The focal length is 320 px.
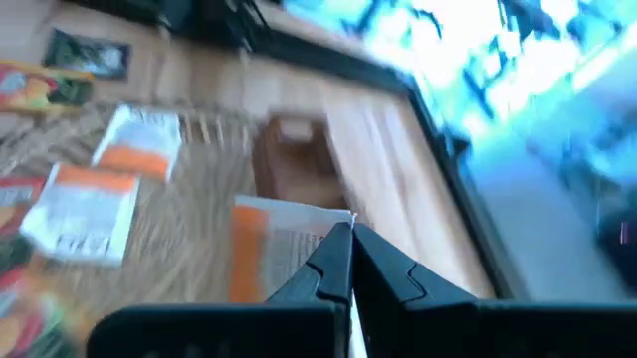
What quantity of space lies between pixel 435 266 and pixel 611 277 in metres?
2.631

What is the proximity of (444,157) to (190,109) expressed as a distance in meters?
0.381

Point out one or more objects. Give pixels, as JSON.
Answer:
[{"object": "white-and-orange tea packet", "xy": [274, 248]}]

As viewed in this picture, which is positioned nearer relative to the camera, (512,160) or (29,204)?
(29,204)

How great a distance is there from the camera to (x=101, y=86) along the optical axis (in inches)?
13.36

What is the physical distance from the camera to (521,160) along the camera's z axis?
8.940 ft

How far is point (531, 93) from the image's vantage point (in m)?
3.185

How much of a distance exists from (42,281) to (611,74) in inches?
153.74

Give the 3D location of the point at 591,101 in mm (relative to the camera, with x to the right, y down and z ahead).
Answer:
(2416, -712, 2905)

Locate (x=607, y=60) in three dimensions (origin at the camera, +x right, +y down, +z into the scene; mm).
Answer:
(2505, -1069, 2845)

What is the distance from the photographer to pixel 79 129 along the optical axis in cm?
30.0

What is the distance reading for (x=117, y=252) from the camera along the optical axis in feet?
0.819

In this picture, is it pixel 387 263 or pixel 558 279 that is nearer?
pixel 387 263

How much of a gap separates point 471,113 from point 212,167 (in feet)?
9.685

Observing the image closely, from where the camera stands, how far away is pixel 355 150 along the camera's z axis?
0.456 m

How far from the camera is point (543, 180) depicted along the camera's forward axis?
2.675 metres

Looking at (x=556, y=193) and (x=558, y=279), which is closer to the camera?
(x=558, y=279)

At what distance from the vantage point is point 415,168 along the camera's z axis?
0.491 m
